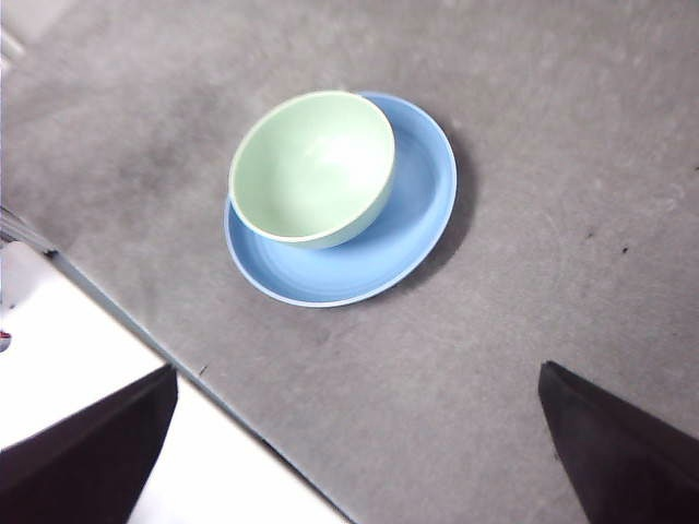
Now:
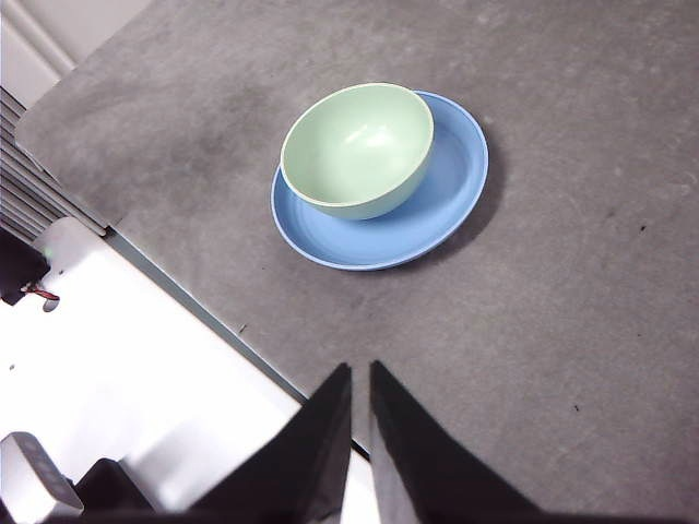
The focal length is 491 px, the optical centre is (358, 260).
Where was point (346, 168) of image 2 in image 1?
[306, 185]
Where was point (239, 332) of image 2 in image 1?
[200, 373]
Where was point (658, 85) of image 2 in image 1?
[641, 79]
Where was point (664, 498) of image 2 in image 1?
out of view
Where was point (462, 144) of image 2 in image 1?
[429, 155]
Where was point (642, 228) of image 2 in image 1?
[624, 250]
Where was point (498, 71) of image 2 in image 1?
[467, 64]
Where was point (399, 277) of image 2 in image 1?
[366, 310]
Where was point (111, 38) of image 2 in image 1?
[49, 32]
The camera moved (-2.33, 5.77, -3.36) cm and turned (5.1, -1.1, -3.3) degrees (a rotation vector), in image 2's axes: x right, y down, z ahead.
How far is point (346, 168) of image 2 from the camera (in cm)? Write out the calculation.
In image 1: (306, 185)
Lens distortion: small
Corrected for the turn = (306, 185) rotated by (-5.1, 1.1, 3.3) degrees = (319, 227)
Disparity in y = 227 - 168 = 59 px
Pixels from centre = 227 - 260 = -33 px
Depth = (focal length * move down - pixels from centre * move ahead) / disparity = (491 * 5.77 - (-33) * (-3.36)) / 59 = (2833.07 - 110.88) / 59 = 2722.19 / 59 = 46.1 cm
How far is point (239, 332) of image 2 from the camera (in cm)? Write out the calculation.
In image 1: (200, 373)
Lens distortion: small
Corrected for the turn = (200, 373) rotated by (-5.1, 1.1, 3.3) degrees = (199, 410)
Disparity in y = 410 - 332 = 78 px
Pixels from centre = 410 - 260 = 150 px
Depth = (focal length * move down - pixels from centre * move ahead) / disparity = (491 * 5.77 - 150 * (-3.36)) / 78 = (2833.07 - (-504)) / 78 = 3337.07 / 78 = 42.8 cm
